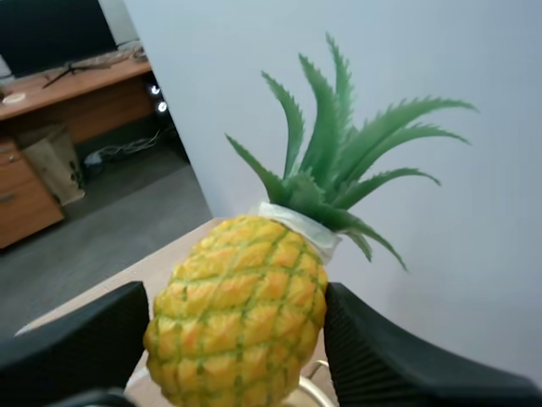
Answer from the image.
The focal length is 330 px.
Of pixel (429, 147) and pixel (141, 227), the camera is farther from pixel (141, 227).
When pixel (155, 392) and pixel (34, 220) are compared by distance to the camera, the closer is pixel (155, 392).
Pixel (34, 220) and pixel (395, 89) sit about 212 cm from each other.
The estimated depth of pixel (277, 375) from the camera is 9 cm.
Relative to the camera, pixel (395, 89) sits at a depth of 23 cm.
